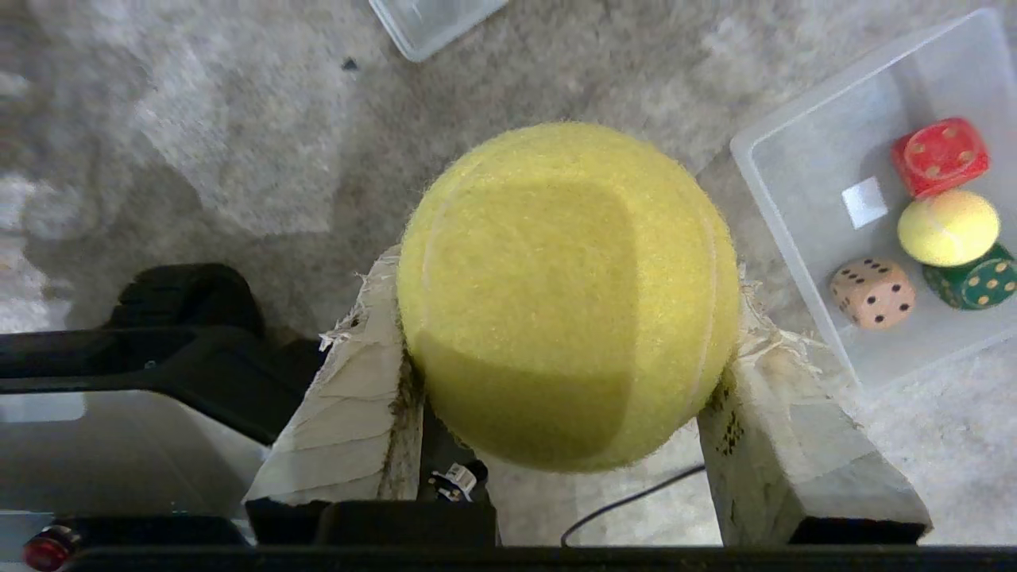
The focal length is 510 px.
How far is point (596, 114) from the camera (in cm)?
44.8
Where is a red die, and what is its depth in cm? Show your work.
Pixel: (941, 155)
Edges: (927, 125), (954, 187)
Span in pixels = √((954 − 927)² + (187 − 125)²) = 68 px
Actual span ≈ 5.4 cm
Distance = focal length × actual span ÷ span in pixels = 510 × 5.4 ÷ 68 = 40.5 cm
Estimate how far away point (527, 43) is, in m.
0.43
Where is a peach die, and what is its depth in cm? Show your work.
Pixel: (871, 292)
Edges: (853, 260), (893, 325)
Span in pixels = √((893 − 853)² + (325 − 260)²) = 76 px
Actual span ≈ 6.7 cm
Distance = focal length × actual span ÷ span in pixels = 510 × 6.7 ÷ 76 = 45.0 cm
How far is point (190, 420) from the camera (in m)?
0.28
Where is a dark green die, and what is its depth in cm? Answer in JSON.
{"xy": [973, 279], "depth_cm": 43.5}
